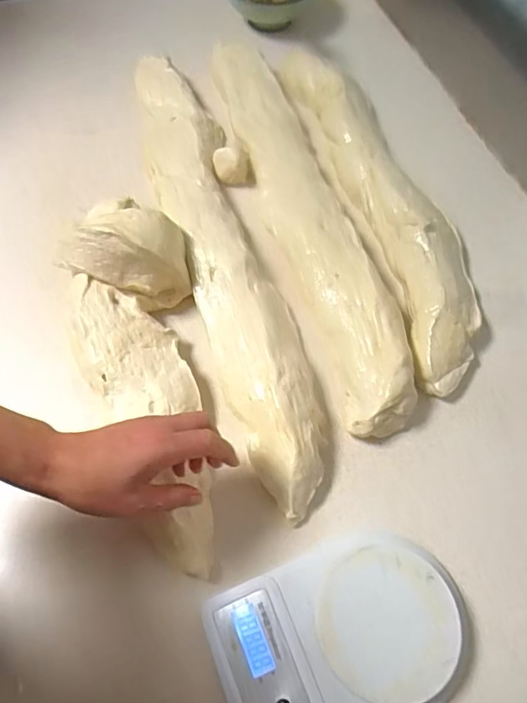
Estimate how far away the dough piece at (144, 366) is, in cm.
50.2
